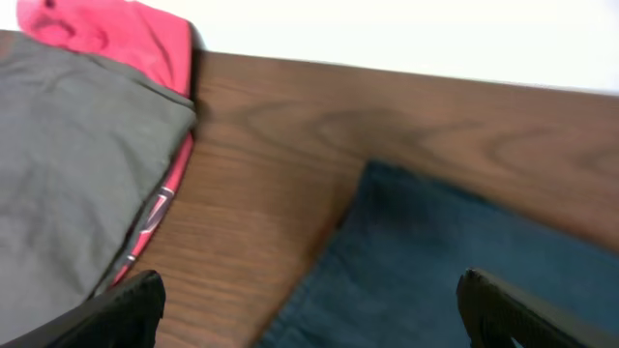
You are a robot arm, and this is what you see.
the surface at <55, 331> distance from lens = 6.0 centimetres
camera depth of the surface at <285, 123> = 36.6 centimetres
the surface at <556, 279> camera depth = 29.4 centimetres
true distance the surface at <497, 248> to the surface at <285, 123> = 25.8 centimetres
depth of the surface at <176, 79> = 34.6 centimetres
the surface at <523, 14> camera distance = 31.5 centimetres
